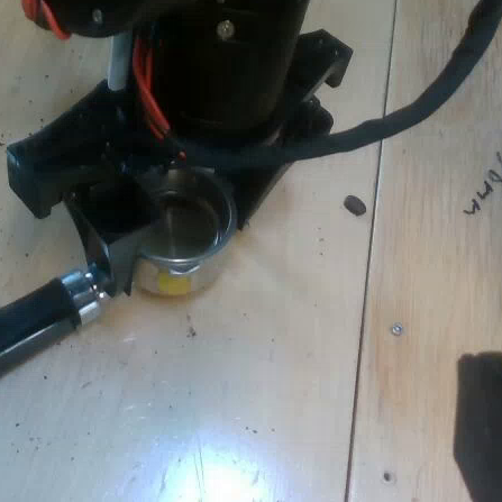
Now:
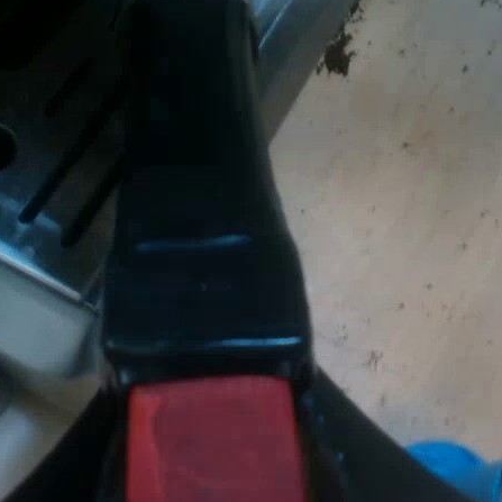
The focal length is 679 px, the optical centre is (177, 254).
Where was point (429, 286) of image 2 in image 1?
[17, 426]
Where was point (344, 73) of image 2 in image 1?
out of view
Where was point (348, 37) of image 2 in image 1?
out of view
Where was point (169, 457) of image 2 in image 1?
out of view
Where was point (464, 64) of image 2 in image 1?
hidden
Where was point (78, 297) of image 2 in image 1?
out of view
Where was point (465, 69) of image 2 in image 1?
hidden
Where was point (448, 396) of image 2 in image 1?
out of view
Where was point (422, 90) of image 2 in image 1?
[0, 242]
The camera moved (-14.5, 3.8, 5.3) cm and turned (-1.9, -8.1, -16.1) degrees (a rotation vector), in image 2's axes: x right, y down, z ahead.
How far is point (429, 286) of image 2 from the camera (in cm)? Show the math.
Same point in image 1: (17, 426)
Lens distortion: small
Corrected for the turn = (17, 426) rotated by (1.9, 8.1, 16.1) degrees = (79, 362)
Shift in x = 79 - 429 = -350 px
Pixels from centre = 79 - 177 = -98 px
Depth = (focal length × move right - pixels from centre × move ahead) / shift = (679 × (-14.5) - (-98) × 5.3) / (-350) = (-9845.5 - (-519.4)) / (-350) = -9326.1 / (-350) = 26.6 cm
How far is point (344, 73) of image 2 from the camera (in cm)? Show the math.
Same point in image 1: out of view, so can't triangulate
Depth ≈ 31.1 cm
